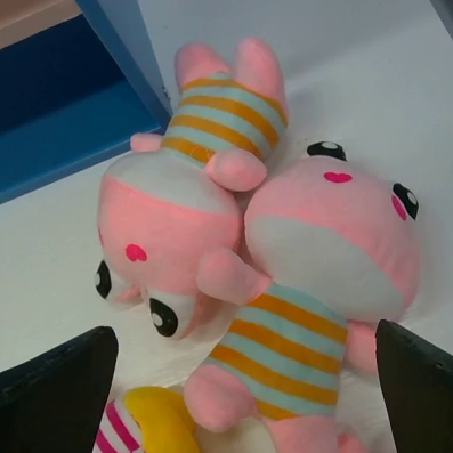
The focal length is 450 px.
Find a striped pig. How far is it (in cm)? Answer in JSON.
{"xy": [168, 208], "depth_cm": 26.7}
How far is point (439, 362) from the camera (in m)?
0.10
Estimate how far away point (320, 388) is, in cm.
25.0
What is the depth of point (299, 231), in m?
0.24
